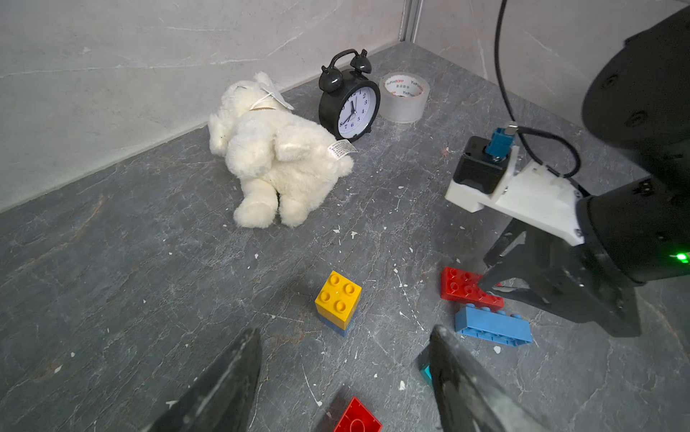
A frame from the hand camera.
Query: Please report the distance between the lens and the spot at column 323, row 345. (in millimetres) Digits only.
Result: 268
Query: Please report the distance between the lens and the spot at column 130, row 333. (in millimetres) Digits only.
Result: 272
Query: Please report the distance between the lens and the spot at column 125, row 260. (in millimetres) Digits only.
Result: 318
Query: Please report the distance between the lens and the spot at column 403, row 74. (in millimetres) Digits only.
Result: 494
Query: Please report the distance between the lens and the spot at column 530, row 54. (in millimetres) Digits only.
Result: 530
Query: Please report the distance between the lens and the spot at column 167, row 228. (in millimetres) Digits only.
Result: 345
